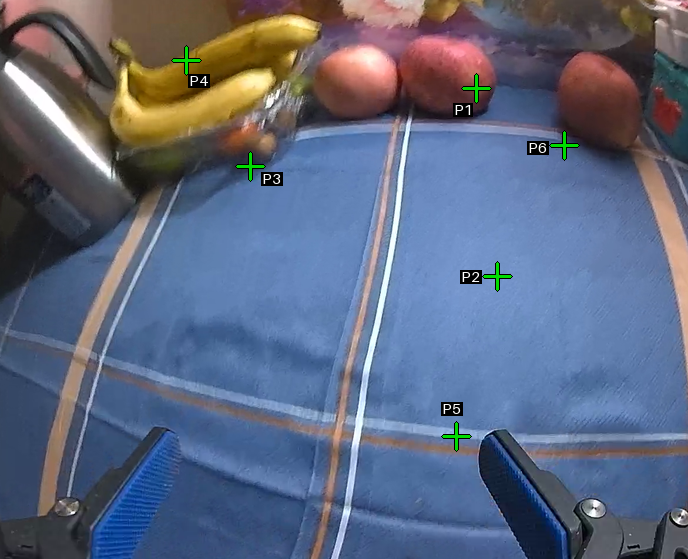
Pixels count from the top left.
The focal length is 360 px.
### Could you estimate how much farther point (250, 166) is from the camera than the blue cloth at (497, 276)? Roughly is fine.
10 centimeters

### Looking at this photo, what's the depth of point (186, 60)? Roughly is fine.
26 centimeters

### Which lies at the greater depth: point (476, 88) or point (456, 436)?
point (476, 88)

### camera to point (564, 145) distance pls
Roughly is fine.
23 centimeters

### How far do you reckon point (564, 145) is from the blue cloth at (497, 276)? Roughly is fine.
14 centimeters

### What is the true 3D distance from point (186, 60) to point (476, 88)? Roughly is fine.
24 centimeters

